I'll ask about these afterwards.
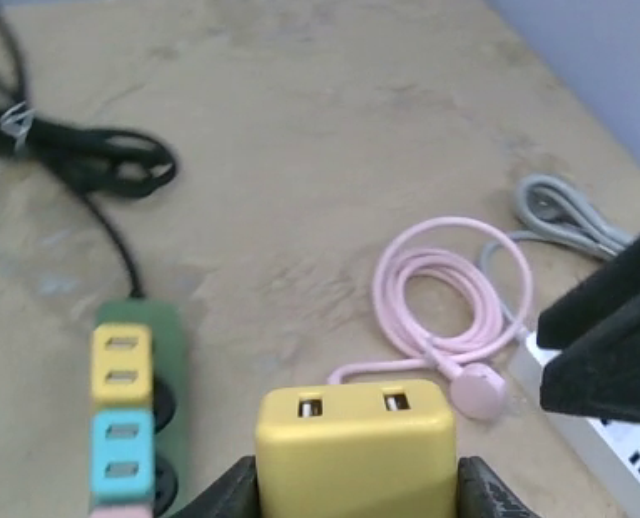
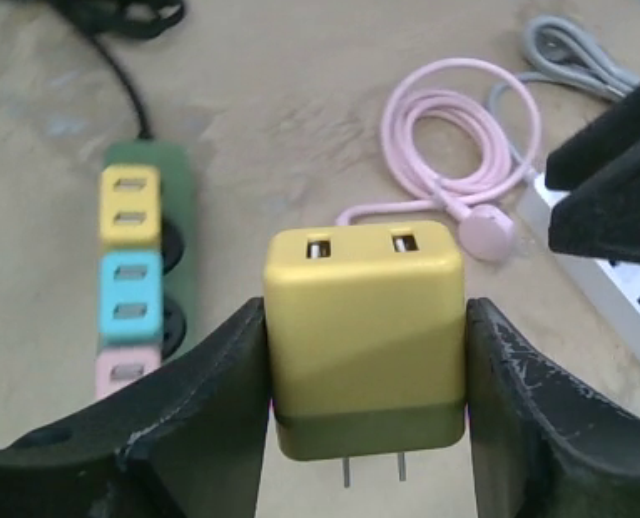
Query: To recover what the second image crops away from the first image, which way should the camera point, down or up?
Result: up
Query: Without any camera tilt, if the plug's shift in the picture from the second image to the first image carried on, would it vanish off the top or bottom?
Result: bottom
